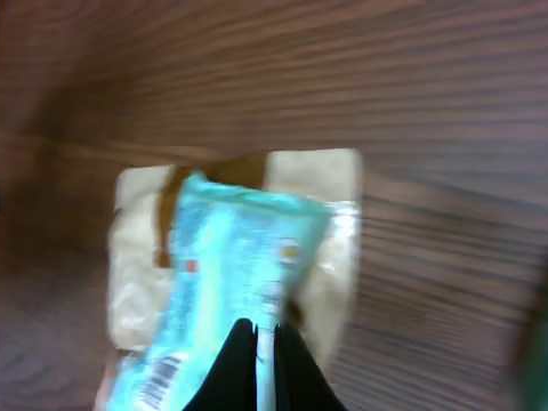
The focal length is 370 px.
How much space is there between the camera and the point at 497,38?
6.17 inches

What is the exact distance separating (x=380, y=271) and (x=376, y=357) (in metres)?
0.04

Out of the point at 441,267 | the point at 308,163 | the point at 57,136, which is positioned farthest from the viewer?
the point at 57,136

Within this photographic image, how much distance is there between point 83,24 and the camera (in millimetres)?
280

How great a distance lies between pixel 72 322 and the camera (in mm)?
255

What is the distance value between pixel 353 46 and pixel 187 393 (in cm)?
17.8

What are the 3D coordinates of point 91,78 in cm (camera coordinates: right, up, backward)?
(-13.3, 9.3, -27.0)

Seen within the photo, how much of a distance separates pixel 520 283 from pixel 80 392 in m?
0.27

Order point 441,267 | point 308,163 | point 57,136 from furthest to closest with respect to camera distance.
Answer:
point 57,136 → point 308,163 → point 441,267

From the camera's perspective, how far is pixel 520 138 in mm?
150

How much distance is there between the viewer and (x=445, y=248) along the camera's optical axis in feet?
0.52

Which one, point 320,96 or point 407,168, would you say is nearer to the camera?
point 407,168

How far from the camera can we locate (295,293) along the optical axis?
0.15 meters

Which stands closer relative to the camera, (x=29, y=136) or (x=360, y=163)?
(x=360, y=163)

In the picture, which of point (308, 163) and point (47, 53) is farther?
point (47, 53)

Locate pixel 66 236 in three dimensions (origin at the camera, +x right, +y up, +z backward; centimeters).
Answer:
(-14.9, -2.3, -26.5)

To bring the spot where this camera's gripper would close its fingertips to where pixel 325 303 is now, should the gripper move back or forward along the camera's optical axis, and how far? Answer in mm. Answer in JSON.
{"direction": "forward", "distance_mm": 75}

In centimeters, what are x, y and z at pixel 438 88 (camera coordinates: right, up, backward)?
(7.4, 5.3, -16.5)

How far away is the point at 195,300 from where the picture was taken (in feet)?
0.51

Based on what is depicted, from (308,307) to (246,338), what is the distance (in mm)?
87

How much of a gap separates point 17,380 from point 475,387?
307mm

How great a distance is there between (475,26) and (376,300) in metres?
0.13

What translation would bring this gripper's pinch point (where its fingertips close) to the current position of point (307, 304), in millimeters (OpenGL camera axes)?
(14, -9, -68)

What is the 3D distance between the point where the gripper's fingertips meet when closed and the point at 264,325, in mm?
49

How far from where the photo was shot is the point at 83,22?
0.918 feet

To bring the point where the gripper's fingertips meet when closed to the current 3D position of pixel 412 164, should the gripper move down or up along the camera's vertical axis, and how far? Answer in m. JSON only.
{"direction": "up", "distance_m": 0.053}

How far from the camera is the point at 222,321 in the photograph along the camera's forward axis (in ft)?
0.49
